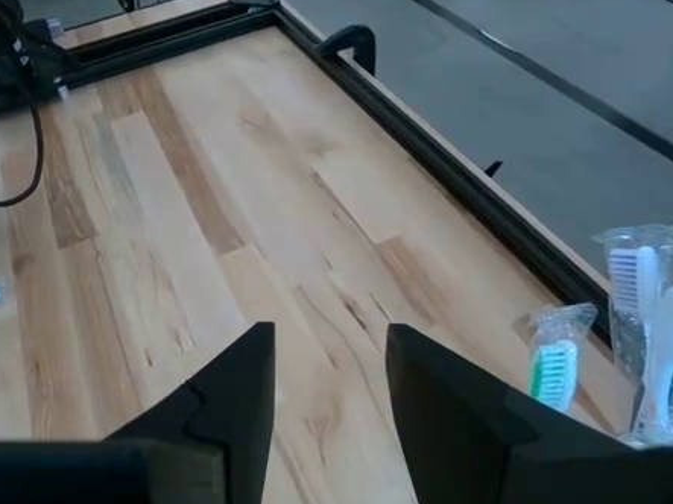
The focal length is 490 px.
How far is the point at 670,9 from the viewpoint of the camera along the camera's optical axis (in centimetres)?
244.0

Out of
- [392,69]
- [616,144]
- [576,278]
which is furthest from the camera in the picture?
[392,69]

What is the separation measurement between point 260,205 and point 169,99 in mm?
232

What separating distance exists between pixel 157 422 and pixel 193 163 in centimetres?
49.1

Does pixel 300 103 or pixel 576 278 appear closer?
pixel 576 278

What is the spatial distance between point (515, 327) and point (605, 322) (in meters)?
0.061

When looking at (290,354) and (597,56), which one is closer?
(290,354)

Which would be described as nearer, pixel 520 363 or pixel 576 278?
pixel 520 363

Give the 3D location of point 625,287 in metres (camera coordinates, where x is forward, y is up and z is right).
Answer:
(0.220, -0.015, 0.121)

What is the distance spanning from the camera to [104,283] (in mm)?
416

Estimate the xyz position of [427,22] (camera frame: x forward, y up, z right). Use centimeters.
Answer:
(244.2, 111.2, 43.1)

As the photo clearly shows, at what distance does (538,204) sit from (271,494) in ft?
5.050

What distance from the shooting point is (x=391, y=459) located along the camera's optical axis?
0.325 meters

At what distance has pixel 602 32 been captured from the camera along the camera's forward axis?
2338 millimetres

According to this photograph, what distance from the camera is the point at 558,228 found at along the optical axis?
1586 mm

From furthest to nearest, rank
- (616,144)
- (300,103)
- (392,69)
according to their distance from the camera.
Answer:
1. (392,69)
2. (616,144)
3. (300,103)

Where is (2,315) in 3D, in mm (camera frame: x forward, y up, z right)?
(395, -54, -289)

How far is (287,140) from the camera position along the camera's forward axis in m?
0.540

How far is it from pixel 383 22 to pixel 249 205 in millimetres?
2276

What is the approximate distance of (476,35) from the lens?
235.4 cm

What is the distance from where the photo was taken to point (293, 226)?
0.457 metres

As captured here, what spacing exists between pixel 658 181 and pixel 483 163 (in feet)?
1.793

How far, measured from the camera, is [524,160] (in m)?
1.797
